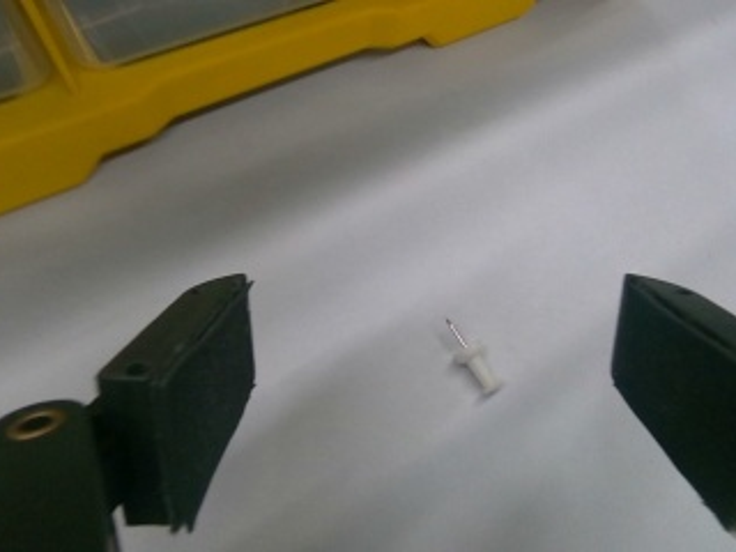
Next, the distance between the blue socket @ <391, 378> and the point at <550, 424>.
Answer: I don't see the blue socket anywhere in the frame.
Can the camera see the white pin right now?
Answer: yes
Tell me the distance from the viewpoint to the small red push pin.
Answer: This image doesn't seem to have a small red push pin in it.
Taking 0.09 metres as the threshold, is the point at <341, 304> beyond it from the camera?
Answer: yes
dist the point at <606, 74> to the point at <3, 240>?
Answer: 0.226 metres
